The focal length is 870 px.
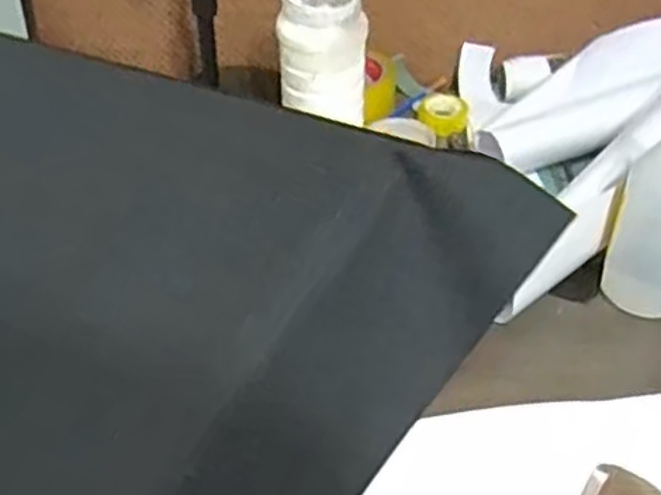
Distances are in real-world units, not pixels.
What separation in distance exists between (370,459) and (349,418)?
1.2cm

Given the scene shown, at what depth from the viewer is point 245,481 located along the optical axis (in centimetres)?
21.9

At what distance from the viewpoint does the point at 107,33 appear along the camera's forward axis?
0.939m

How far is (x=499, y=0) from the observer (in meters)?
0.947

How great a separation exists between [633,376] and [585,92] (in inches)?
11.38

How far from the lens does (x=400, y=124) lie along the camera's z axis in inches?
36.21

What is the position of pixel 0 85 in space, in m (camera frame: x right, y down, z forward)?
(-0.210, -0.103, 0.572)

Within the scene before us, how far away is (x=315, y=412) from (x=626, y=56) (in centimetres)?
72.1

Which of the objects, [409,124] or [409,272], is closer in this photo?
[409,272]

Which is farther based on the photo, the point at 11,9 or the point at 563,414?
the point at 11,9

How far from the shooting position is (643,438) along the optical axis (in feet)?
1.965

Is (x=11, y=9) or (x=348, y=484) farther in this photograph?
(x=11, y=9)

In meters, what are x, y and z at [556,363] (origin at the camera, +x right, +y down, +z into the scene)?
(0.182, 0.094, 0.693)

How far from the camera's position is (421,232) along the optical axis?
0.752 ft

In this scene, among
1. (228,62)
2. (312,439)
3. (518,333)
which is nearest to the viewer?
(312,439)

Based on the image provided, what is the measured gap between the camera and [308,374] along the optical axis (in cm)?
22.6

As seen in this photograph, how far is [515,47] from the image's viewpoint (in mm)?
971

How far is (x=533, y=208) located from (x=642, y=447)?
425 mm

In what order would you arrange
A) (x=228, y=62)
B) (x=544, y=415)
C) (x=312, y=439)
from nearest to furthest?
(x=312, y=439) < (x=544, y=415) < (x=228, y=62)

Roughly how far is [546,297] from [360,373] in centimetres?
51.4

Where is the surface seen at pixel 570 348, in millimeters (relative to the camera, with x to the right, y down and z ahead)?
(195, 82, 699)

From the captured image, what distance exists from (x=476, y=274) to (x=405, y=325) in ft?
0.075

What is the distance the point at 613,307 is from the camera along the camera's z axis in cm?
71.3
